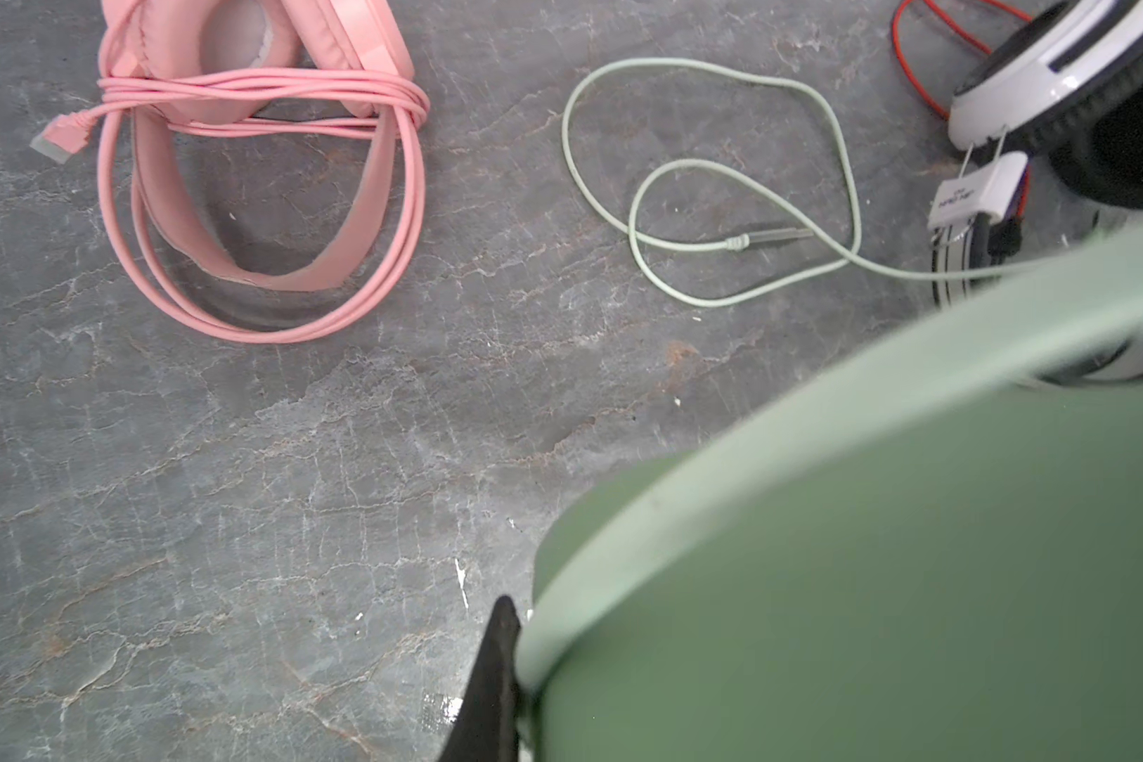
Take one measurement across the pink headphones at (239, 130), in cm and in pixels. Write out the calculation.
Real size ≈ 20.5 cm
Edges: (43, 130), (416, 130)
Size in the image = 416 − 43 = 373 px
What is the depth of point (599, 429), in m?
0.293
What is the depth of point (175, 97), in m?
0.242
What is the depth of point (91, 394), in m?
0.281
